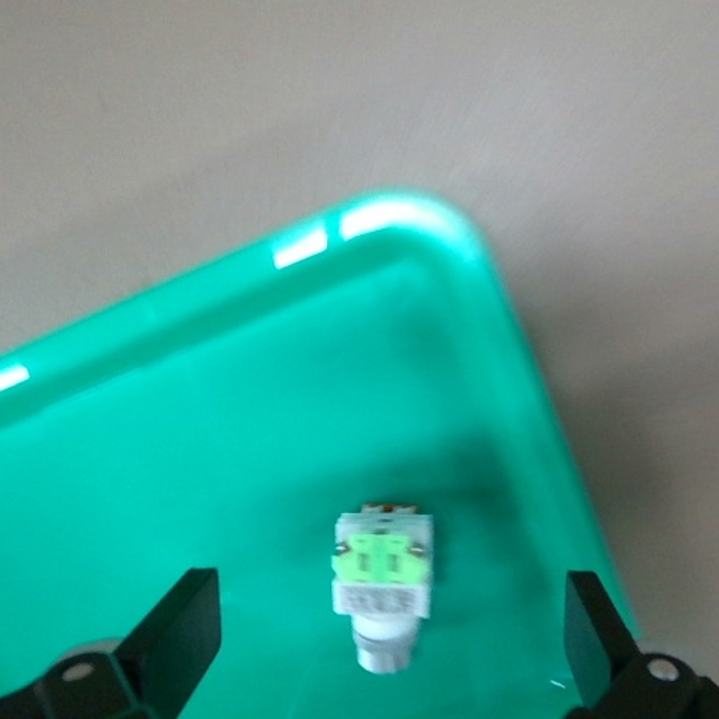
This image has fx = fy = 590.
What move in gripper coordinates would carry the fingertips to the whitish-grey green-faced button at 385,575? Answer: 0.8 cm to the left, then 2.7 cm down, then 6.3 cm forward.
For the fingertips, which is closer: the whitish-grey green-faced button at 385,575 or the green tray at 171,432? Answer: The whitish-grey green-faced button.
